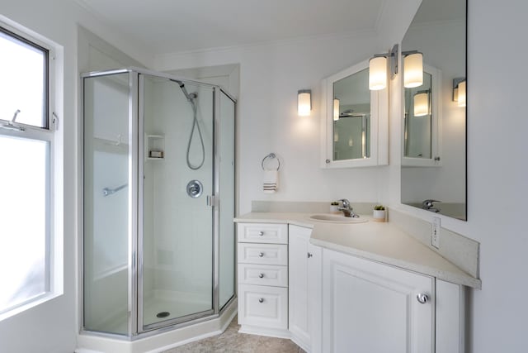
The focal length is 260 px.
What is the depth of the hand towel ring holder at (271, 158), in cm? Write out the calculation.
Endpoints: (260, 162), (280, 162)
True span: about 18.8 cm
Apparent span = 280 - 260 = 20 px
Depth = focal length * true span / apparent span = 260 * 18.8 / 20 = 244.4 cm
